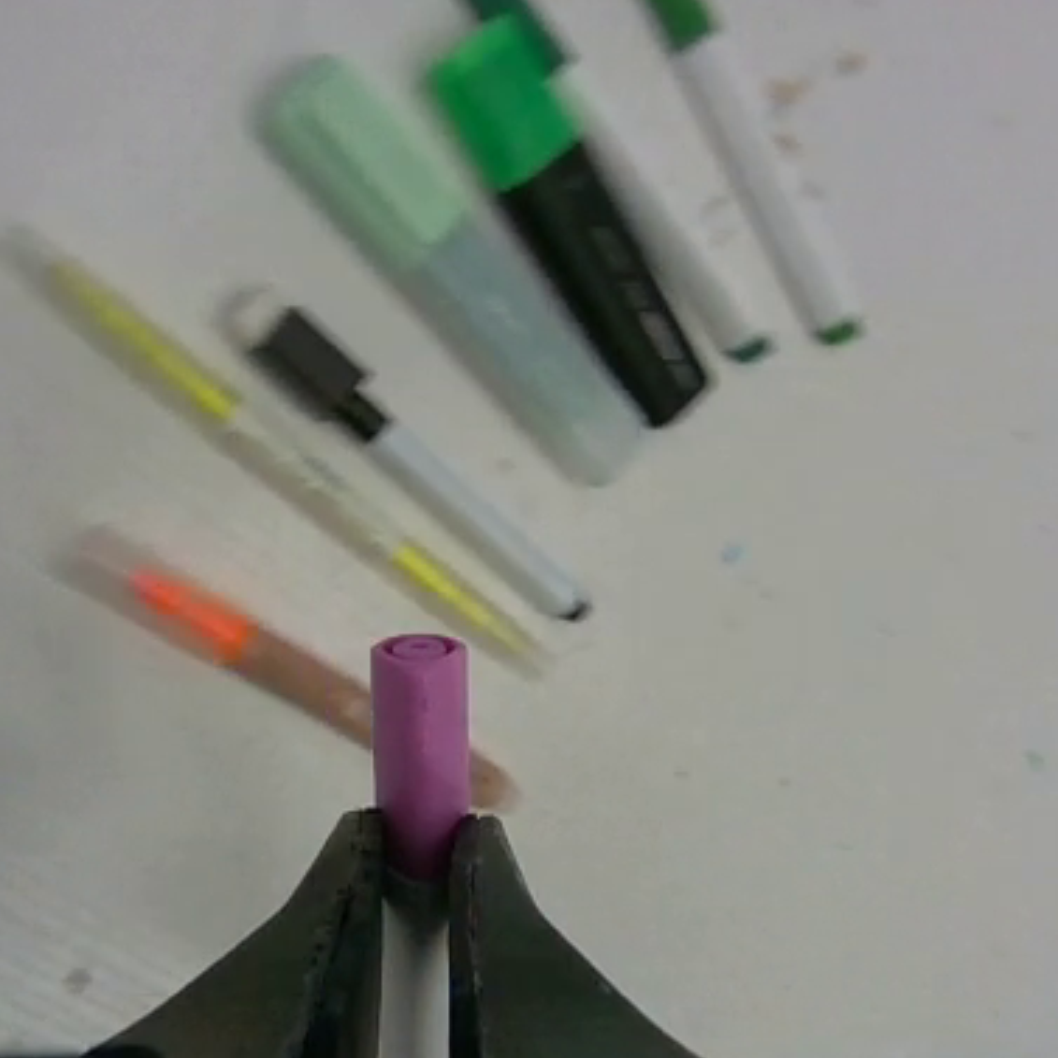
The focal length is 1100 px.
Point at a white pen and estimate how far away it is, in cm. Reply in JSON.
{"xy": [273, 329], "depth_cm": 23.4}
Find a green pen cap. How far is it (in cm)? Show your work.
Location: (498, 102)
Endpoints: (466, 40), (543, 168)
Span in pixels = sqrt((543 - 466)^2 + (168 - 40)^2) = 149 px
Real span ≈ 3.2 cm
Depth = focal length * real span / span in pixels = 1100 * 3.2 / 149 = 23.6 cm
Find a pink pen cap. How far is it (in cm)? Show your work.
Location: (416, 677)
Endpoints: (418, 635), (424, 882)
Span in pixels = sqrt((424 - 418)^2 + (882 - 635)^2) = 247 px
Real span ≈ 3.2 cm
Depth = focal length * real span / span in pixels = 1100 * 3.2 / 247 = 14.3 cm
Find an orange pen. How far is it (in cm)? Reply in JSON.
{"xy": [110, 568], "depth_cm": 23.1}
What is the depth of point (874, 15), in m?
0.33
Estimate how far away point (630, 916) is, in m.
0.31
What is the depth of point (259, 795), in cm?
25.1
